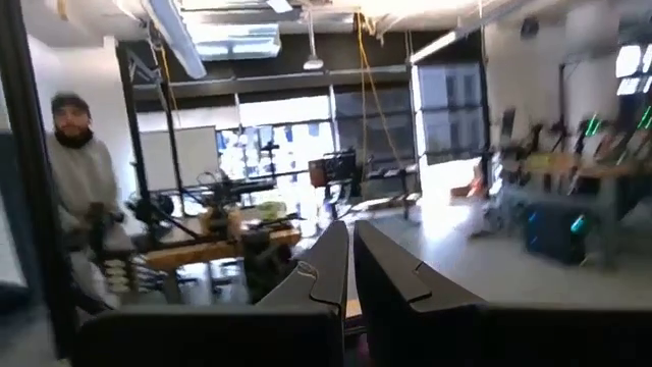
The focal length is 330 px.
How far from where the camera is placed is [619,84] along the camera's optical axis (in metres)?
3.339

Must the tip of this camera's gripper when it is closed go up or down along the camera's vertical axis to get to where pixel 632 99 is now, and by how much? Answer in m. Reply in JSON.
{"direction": "up", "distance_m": 0.865}

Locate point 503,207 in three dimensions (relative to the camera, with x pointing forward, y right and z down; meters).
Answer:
(4.057, 2.200, 0.287)

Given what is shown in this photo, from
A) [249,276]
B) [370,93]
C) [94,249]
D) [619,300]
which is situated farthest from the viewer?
[370,93]

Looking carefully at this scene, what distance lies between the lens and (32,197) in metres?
0.599

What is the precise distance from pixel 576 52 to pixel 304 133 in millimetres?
3285

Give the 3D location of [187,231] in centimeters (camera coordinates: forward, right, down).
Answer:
(180.1, -75.3, 26.1)

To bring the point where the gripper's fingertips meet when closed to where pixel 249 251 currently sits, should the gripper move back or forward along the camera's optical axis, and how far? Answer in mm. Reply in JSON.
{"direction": "forward", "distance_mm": 512}

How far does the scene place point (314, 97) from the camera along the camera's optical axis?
4.471 m

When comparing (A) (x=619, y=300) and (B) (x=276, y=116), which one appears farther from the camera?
(B) (x=276, y=116)

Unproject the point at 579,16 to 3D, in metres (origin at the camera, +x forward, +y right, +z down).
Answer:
(3.632, 2.818, -1.860)

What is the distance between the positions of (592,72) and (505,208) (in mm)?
1717

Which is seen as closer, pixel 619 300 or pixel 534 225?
pixel 619 300

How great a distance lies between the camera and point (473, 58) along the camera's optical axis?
477.6cm

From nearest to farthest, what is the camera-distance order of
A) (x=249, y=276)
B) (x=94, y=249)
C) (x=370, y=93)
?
(x=249, y=276) → (x=94, y=249) → (x=370, y=93)

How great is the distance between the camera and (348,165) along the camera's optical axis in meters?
4.394

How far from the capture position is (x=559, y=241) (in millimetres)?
2938

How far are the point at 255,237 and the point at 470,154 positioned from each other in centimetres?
490.8

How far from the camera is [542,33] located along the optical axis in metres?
3.946

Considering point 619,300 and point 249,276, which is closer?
point 249,276

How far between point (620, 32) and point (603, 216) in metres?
2.029

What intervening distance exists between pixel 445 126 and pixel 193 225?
4102mm

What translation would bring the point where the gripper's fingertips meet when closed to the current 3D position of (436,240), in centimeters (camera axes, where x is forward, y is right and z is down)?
(384.7, 131.9, 65.1)

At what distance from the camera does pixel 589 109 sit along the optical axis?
3.539 metres

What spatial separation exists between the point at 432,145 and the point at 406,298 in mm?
5136

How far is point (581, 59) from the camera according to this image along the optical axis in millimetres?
3624

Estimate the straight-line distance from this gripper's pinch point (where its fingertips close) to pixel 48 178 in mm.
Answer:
728
